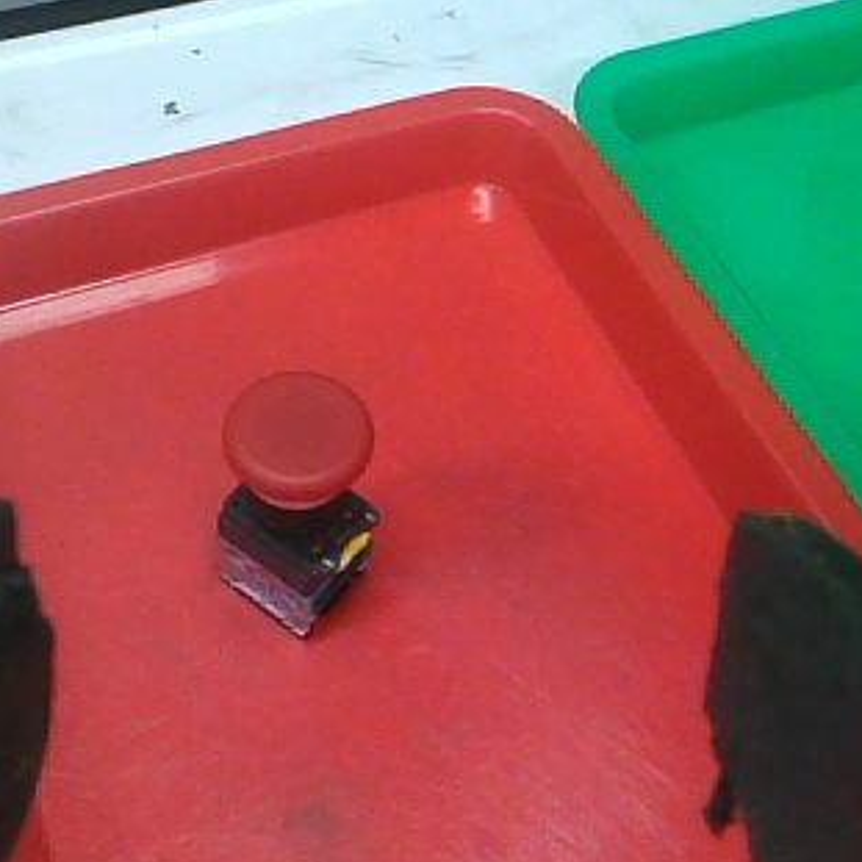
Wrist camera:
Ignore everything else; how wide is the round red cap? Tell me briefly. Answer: roughly 1.4 inches
